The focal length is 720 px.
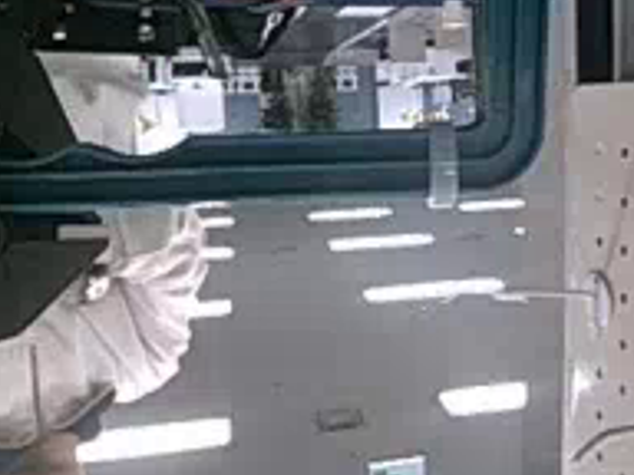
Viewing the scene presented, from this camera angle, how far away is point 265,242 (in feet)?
14.10

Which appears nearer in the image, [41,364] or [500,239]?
[41,364]

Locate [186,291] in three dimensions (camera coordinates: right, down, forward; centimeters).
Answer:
(-18.9, 8.0, 110.1)

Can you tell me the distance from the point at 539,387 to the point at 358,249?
1.38 metres

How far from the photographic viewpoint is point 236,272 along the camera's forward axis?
163.95 inches

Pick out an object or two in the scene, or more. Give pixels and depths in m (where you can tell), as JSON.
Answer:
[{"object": "teal bar", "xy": [510, 4]}, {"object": "white sleeve", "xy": [153, 291], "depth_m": 1.064}]

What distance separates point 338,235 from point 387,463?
149.0cm

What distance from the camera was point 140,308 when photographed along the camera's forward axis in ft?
3.51

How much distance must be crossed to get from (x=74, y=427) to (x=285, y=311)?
2.84 metres

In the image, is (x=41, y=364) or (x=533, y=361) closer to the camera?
(x=41, y=364)

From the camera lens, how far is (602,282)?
1.409ft

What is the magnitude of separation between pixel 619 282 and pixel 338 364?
3305 millimetres

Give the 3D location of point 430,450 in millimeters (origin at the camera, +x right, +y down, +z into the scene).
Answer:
(530, 979, 3287)

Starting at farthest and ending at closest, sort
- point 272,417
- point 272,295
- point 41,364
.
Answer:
point 272,295, point 272,417, point 41,364

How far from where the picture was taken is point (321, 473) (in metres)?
3.26

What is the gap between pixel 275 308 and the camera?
155.24 inches

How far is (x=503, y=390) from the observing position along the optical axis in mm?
3473

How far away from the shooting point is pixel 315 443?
3.37 m
